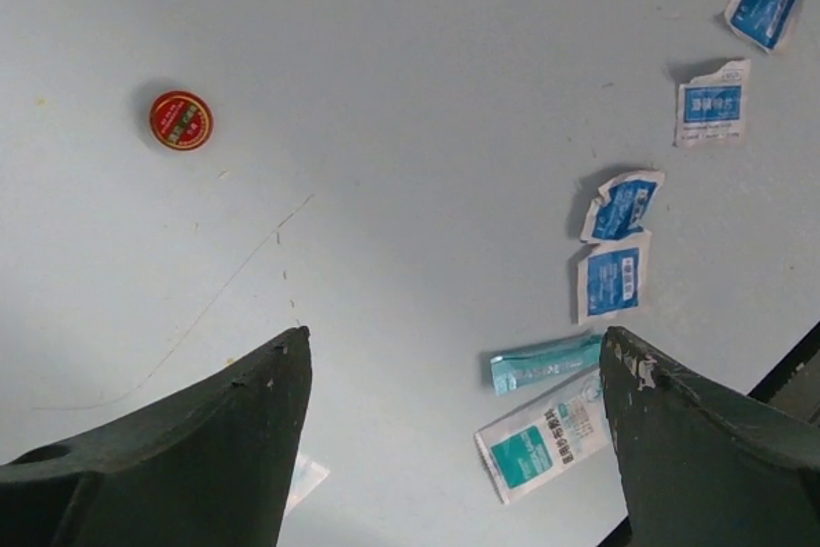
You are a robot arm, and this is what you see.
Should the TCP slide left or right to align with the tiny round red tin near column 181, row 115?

Left

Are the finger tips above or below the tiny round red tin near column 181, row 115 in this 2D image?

Below

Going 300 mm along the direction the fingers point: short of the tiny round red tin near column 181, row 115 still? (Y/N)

N

